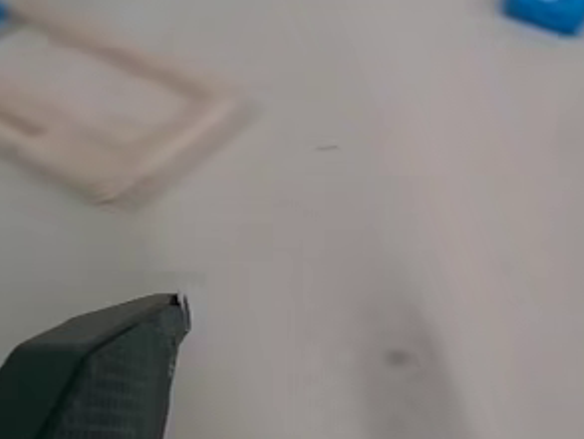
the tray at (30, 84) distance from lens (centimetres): 29.4
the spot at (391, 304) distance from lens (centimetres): 20.8
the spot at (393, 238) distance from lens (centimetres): 22.5
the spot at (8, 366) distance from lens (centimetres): 7.7
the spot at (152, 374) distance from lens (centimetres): 9.4
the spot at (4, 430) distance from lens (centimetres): 6.8
